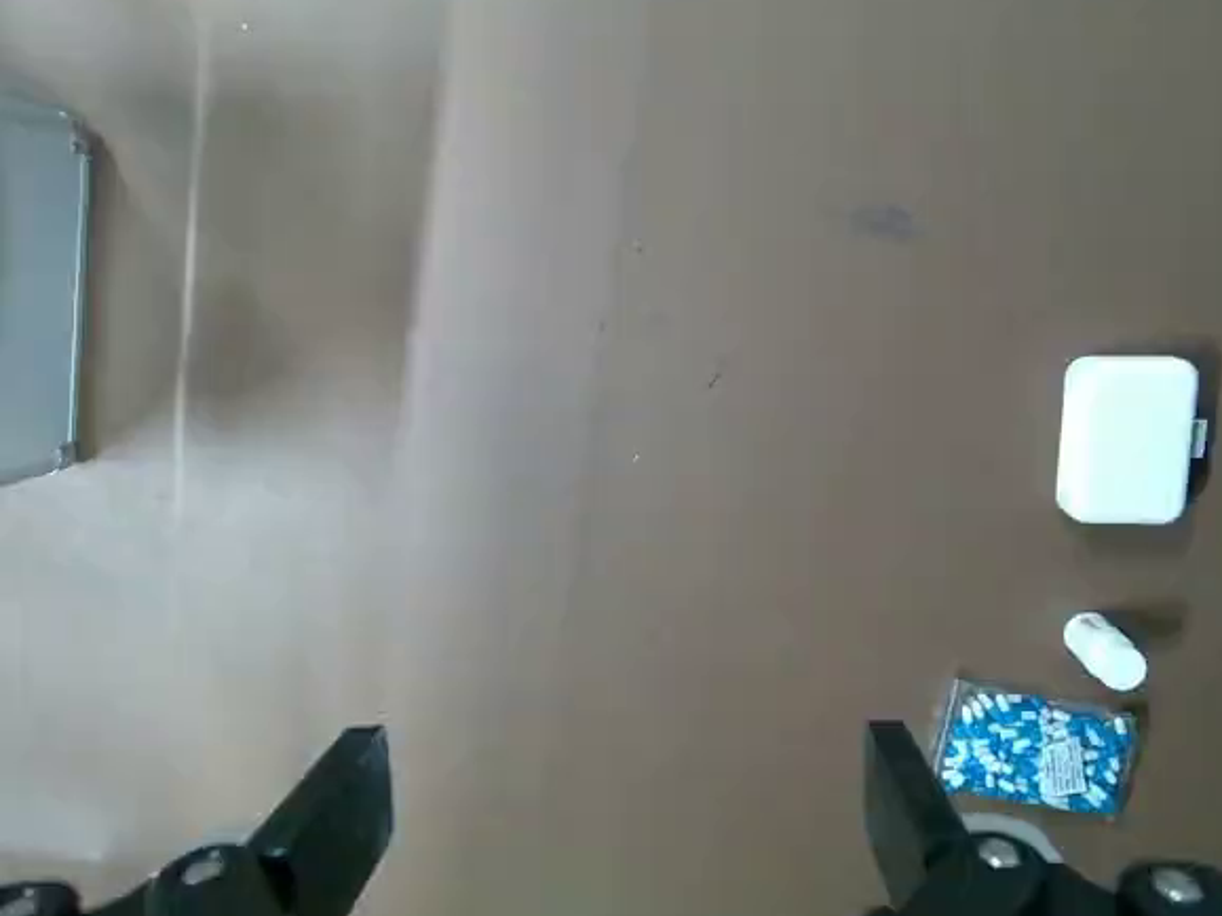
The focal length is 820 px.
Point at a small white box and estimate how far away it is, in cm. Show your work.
Location: (1128, 425)
Endpoints: (1121, 523), (1133, 356)
Size in the image = √((1133 - 1121)² + (523 - 356)²) = 167 px
True size ≈ 10.7 cm
Depth = focal length × true size / size in the image = 820 × 10.7 / 167 = 52.5 cm
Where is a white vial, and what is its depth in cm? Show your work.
Location: (1100, 646)
Endpoints: (1072, 618), (1139, 685)
Size in the image = √((1139 - 1072)² + (685 - 618)²) = 95 px
True size ≈ 6.1 cm
Depth = focal length × true size / size in the image = 820 × 6.1 / 95 = 52.7 cm
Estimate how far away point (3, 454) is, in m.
0.529
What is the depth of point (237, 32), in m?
0.536
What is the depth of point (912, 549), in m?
0.572
